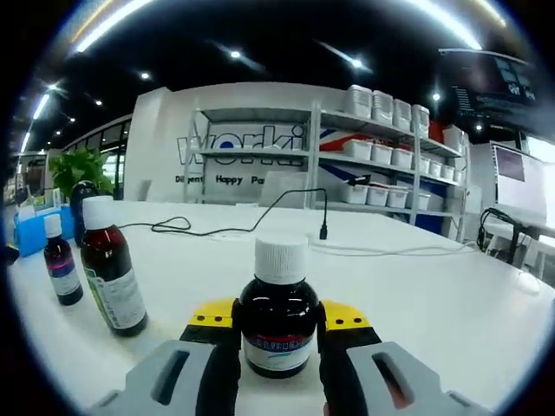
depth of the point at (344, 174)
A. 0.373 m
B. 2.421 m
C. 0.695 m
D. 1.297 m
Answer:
B
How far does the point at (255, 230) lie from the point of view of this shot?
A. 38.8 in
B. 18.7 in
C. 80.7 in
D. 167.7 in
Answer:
B
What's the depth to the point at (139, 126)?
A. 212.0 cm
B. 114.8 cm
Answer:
A
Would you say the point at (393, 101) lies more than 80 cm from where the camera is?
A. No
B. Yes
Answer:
B
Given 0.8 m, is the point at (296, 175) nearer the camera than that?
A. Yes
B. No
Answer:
B
